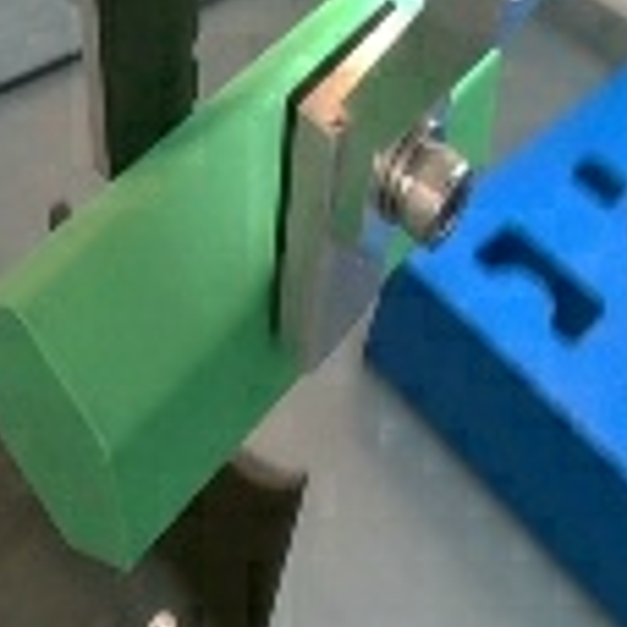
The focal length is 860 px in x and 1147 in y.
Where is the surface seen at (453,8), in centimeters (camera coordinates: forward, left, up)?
(11.6, -1.8, 2.9)

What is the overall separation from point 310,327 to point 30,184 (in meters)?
0.315

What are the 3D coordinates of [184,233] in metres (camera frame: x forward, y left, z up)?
(0.136, 0.021, 0.009)

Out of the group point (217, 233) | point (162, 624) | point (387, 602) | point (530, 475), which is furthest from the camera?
point (530, 475)

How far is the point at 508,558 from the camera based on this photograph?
35.6 centimetres

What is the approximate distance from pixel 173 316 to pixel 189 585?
0.187m

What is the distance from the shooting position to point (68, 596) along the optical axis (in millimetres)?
290

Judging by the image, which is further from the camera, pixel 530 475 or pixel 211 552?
pixel 530 475

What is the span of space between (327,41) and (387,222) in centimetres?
4.4

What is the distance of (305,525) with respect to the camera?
34.2 centimetres

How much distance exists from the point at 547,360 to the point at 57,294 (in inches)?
10.24

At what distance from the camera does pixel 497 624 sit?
0.337 metres

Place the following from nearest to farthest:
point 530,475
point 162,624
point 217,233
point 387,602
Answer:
point 217,233
point 162,624
point 387,602
point 530,475

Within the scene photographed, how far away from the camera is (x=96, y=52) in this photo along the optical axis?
14.3 cm

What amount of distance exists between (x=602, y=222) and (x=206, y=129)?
12.08 inches

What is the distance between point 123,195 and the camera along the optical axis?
0.134m

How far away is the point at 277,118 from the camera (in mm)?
149

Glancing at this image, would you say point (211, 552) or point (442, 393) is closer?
point (211, 552)

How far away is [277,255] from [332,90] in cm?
2.8

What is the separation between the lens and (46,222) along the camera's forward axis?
0.404m

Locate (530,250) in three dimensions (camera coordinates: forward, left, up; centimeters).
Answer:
(39.5, -9.3, 2.0)

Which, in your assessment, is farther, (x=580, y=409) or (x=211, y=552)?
(x=580, y=409)

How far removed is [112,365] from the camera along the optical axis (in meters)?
0.127
